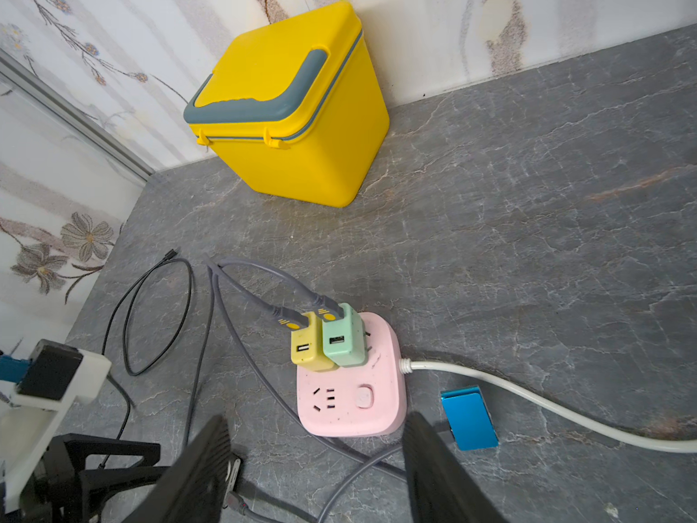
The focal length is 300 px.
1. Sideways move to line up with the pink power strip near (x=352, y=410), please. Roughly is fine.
3 cm to the right
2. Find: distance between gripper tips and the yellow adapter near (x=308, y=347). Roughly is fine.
16 cm
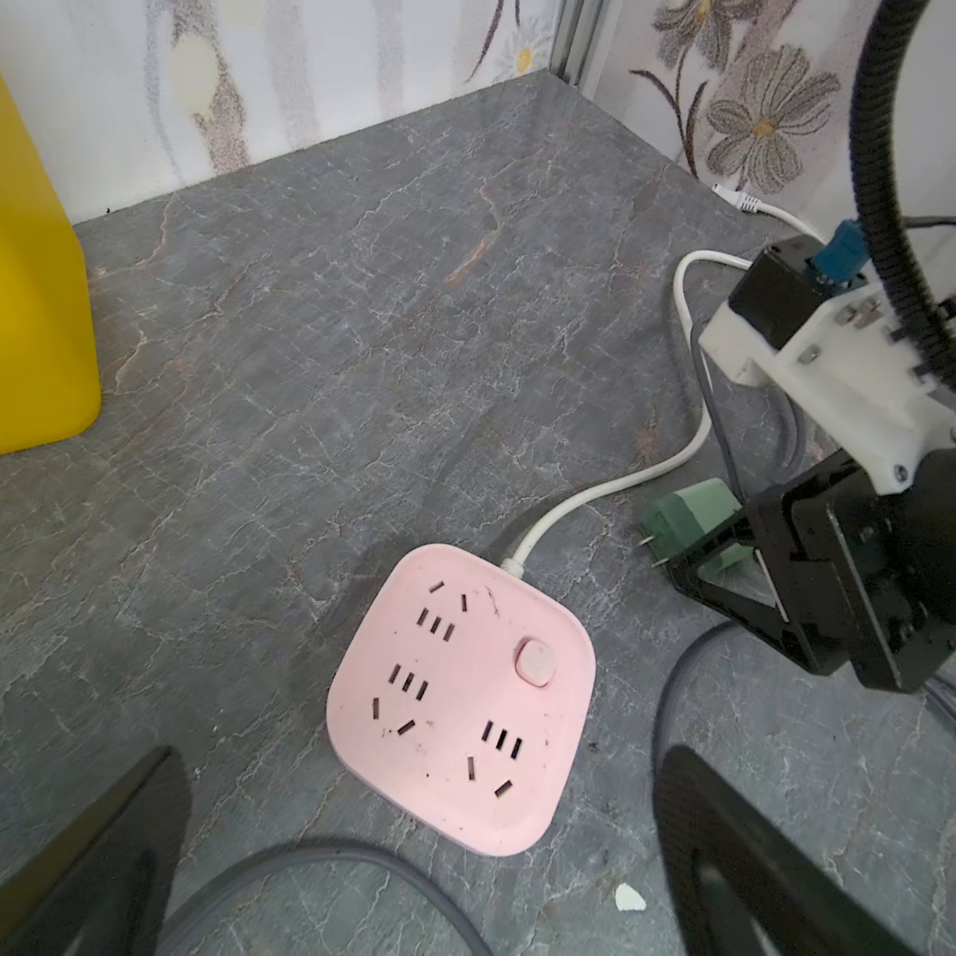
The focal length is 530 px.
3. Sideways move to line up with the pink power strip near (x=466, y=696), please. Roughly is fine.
2 cm to the right
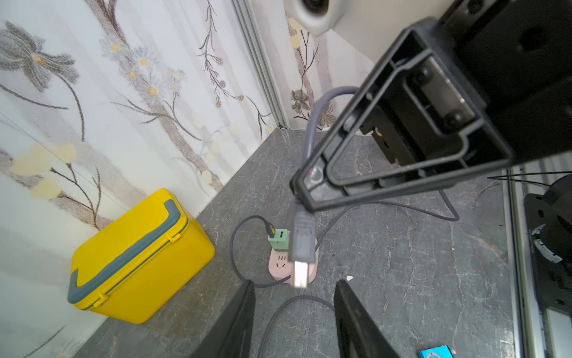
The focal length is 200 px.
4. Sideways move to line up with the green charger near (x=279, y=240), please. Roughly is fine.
2 cm to the left
